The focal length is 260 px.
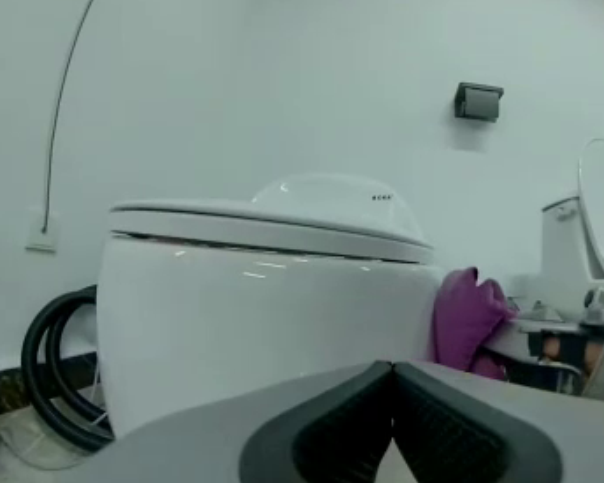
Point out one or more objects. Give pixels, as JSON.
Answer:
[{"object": "cloth", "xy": [464, 315]}, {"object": "toilet", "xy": [269, 288]}]

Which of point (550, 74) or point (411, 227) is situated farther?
point (550, 74)

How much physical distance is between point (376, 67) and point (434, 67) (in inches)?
9.90

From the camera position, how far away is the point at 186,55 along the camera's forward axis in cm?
92.1

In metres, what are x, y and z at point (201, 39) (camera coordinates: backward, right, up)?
(-0.962, -0.467, 0.803)

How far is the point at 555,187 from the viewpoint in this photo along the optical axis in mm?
692

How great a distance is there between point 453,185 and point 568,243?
1.527 feet

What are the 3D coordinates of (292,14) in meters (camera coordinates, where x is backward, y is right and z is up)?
(-1.154, -0.131, 1.155)

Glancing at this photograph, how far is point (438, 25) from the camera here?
0.91m

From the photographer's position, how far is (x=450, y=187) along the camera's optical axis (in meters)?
0.84

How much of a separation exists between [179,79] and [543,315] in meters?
1.40

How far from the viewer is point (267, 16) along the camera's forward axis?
1199 mm

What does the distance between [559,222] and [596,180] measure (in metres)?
0.17

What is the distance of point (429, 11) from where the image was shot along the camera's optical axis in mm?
925

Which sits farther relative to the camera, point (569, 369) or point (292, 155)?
point (292, 155)

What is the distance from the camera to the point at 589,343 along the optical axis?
0.11 meters

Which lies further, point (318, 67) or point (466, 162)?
point (318, 67)

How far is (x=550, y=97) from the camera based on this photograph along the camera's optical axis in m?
0.71
